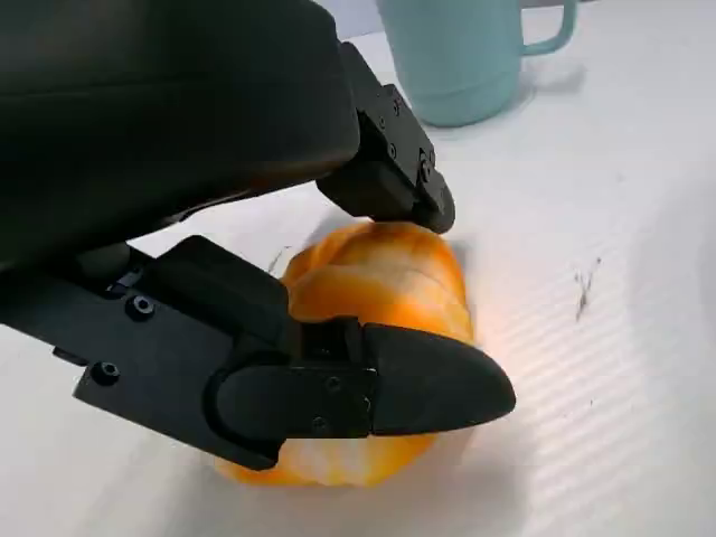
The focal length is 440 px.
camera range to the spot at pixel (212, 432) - 3 inches
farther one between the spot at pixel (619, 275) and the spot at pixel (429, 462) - the spot at pixel (619, 275)
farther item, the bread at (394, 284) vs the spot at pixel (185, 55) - the bread at (394, 284)
